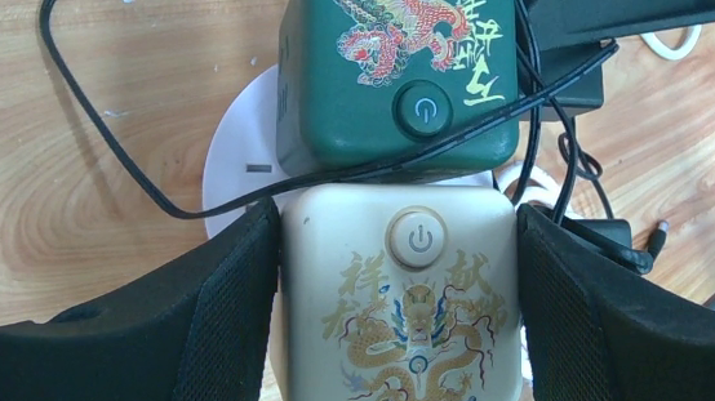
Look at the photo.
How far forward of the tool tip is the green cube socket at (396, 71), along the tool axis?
15 millimetres
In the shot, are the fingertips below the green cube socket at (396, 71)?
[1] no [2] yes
2
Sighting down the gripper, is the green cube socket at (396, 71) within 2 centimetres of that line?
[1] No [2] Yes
1
